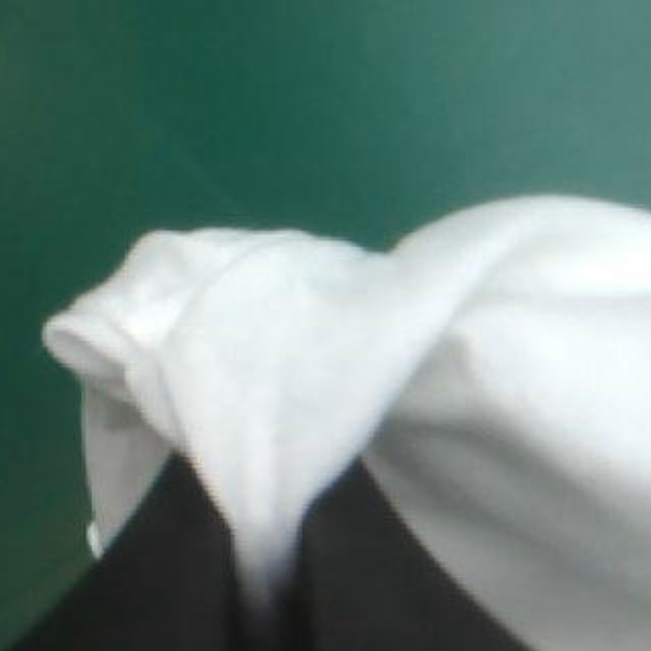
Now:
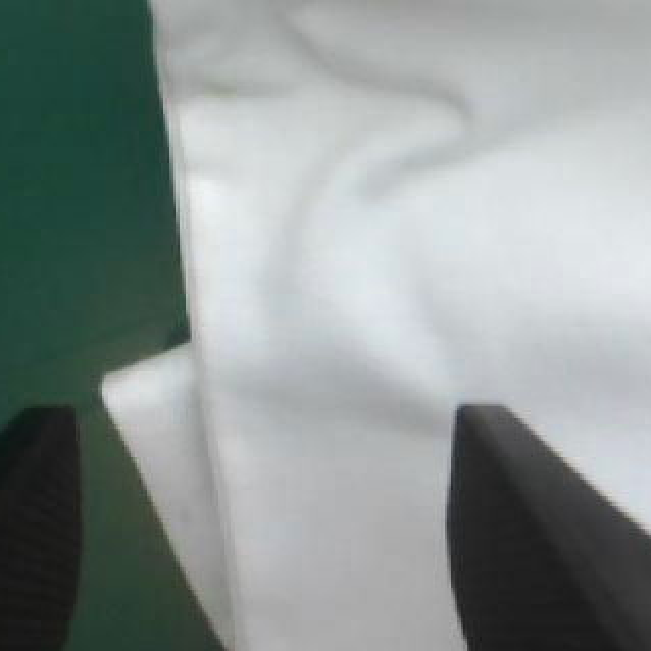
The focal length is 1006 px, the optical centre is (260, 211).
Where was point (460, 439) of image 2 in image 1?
on the gripper
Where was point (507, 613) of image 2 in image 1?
on the gripper
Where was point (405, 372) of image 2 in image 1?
hidden
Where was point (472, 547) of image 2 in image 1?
on the gripper
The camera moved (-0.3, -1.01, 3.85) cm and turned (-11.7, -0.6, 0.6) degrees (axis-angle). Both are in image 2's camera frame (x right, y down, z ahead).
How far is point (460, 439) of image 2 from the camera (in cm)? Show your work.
In image 1: it moves with the camera, so can't triangulate
Depth by eye ≈ 11.1 cm
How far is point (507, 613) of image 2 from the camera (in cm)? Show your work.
In image 1: it moves with the camera, so can't triangulate
Depth by eye ≈ 9.7 cm
